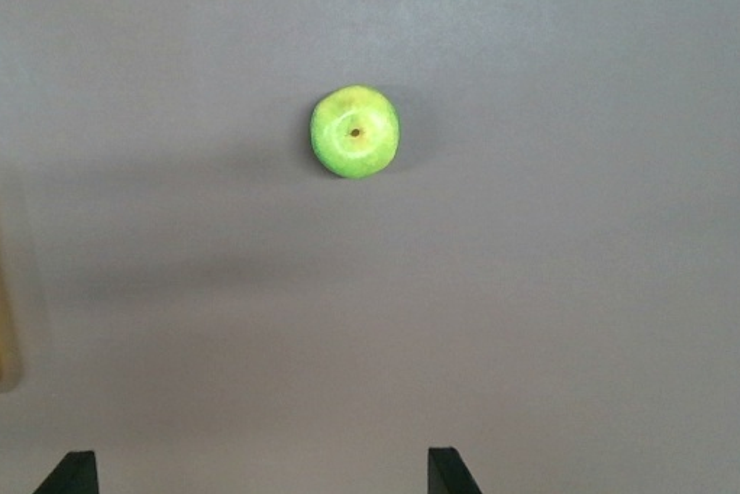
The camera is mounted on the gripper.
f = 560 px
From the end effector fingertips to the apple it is 35.6 cm.
